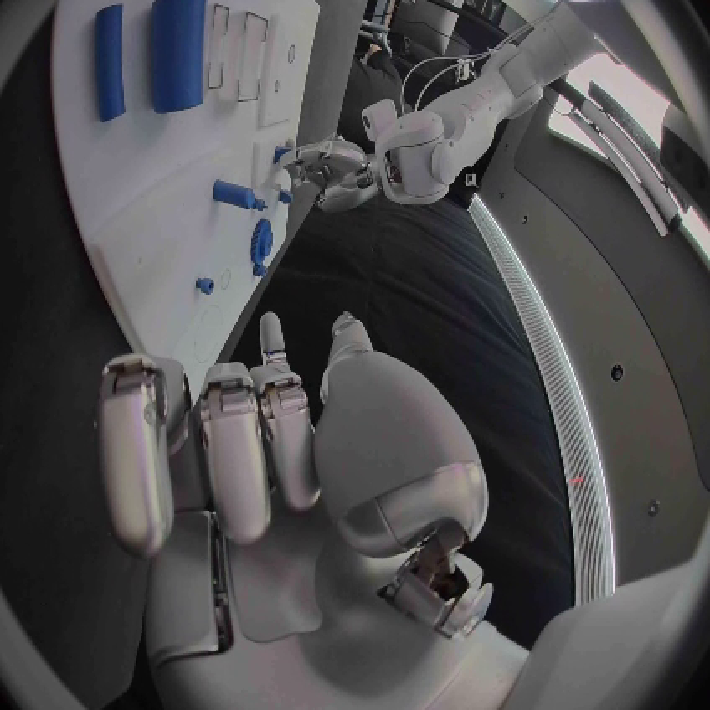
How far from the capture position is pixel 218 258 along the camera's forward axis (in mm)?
207

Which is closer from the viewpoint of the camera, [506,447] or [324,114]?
[324,114]

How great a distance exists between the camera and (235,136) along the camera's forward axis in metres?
0.162

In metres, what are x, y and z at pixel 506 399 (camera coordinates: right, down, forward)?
(0.837, 0.201, 1.097)

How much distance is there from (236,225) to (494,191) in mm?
2927

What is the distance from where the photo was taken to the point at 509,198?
1.842m

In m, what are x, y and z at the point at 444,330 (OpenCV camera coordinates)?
(0.472, -0.099, 1.145)

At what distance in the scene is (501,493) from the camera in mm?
834

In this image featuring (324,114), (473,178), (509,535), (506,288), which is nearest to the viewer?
(324,114)

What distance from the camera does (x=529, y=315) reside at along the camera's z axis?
1.504m

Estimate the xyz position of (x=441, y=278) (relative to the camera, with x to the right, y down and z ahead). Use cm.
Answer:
(56.0, -38.6, 137.8)

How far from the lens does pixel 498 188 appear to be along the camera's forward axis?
2036 millimetres

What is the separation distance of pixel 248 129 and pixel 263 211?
120mm

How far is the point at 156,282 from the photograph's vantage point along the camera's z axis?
0.394ft

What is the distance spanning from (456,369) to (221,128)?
1.117 metres

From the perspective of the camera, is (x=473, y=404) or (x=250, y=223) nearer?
(x=250, y=223)

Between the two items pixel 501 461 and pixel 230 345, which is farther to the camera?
pixel 501 461

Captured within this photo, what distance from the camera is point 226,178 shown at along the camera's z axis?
0.173 m

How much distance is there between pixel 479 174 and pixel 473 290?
1867 millimetres

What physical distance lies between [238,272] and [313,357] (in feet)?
1.751

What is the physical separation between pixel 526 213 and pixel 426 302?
1524 mm

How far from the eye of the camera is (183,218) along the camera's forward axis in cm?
13.0

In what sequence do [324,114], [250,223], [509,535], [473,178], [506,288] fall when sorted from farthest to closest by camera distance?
[473,178], [506,288], [509,535], [324,114], [250,223]
